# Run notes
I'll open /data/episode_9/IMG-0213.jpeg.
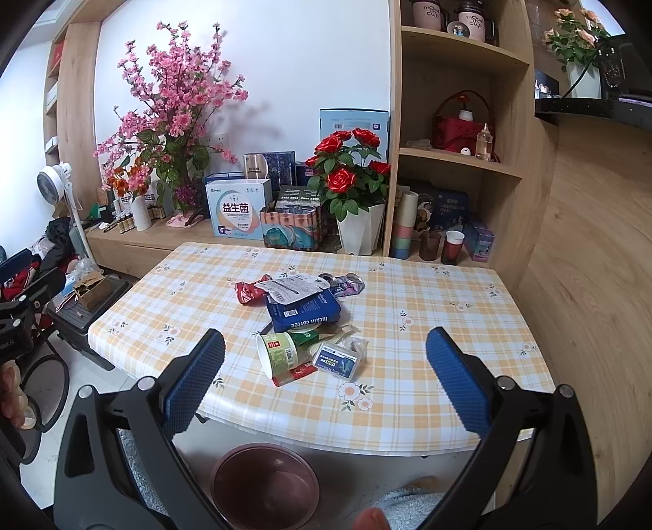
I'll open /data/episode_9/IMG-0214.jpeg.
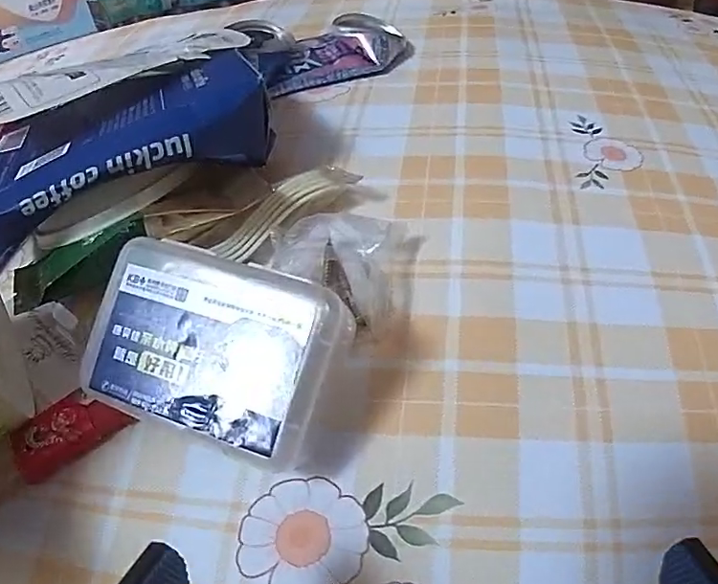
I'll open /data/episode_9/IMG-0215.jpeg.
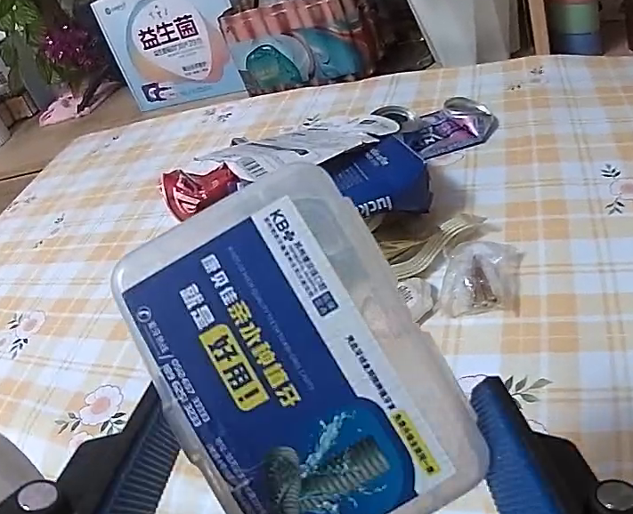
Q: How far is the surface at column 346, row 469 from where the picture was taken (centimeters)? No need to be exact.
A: I'd estimate 10 centimeters.
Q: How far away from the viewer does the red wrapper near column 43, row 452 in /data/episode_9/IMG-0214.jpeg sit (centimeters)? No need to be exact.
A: 18 centimeters, roughly.
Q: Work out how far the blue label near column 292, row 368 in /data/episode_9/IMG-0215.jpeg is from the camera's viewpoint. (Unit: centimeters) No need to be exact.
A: I'd estimate 10 centimeters.
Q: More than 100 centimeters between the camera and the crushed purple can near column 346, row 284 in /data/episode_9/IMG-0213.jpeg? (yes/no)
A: No.
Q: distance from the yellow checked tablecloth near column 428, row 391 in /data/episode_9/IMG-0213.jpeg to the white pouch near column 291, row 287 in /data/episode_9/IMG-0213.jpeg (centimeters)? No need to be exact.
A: 37 centimeters
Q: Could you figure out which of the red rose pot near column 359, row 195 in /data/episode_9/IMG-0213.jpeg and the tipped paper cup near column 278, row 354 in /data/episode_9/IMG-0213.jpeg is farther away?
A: The red rose pot lies farther out.
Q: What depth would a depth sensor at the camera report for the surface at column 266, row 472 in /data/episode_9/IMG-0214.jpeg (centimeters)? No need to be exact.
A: 17 centimeters.
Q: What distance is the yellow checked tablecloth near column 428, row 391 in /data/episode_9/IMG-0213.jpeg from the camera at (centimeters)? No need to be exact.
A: I'd estimate 40 centimeters.
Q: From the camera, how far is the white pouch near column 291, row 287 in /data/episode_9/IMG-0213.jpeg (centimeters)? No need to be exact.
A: It's roughly 56 centimeters from the lens.
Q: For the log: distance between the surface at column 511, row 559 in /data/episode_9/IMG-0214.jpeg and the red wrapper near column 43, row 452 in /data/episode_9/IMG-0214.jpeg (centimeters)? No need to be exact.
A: Roughly 16 centimeters.
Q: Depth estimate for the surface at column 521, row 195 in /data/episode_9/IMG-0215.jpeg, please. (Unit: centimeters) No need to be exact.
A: Somewhere near 43 centimeters.
